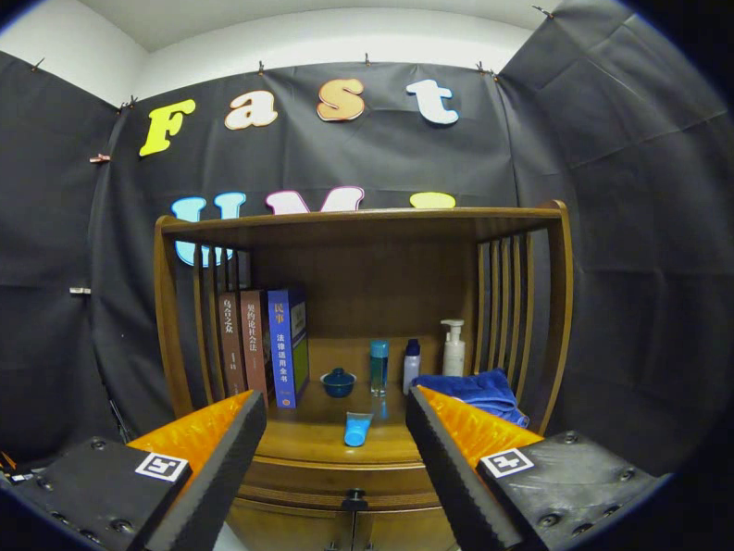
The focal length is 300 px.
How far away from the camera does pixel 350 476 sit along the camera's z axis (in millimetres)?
336

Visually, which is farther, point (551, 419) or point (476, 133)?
point (476, 133)

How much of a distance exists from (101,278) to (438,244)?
1286 millimetres

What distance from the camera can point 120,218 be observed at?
0.95 m

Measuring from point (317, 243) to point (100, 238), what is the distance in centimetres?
105.6

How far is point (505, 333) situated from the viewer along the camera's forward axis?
1.751 ft

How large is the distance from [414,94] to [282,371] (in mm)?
1290

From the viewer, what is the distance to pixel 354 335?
703 millimetres

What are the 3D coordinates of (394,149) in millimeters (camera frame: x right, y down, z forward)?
(116, -547, 1063)

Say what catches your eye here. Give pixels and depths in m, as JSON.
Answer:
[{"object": "light blue tube", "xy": [356, 430], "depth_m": 0.425}, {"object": "countertop", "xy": [314, 437], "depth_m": 0.427}, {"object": "small white bottle", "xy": [412, 364], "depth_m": 0.598}, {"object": "pump bottle", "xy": [453, 350], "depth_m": 0.600}, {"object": "wooden cabinet", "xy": [365, 323], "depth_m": 0.704}, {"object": "small blue bowl", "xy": [338, 381], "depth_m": 0.581}]

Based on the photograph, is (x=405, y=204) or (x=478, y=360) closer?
(x=478, y=360)

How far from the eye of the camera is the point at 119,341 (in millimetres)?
941

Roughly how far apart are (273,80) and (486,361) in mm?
1479

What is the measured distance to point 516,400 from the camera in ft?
1.39

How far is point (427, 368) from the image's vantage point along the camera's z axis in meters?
0.70

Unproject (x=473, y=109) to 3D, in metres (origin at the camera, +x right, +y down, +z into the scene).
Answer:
(0.496, -0.831, 1.096)

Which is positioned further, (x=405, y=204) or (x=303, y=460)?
(x=405, y=204)

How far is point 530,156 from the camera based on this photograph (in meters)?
1.09
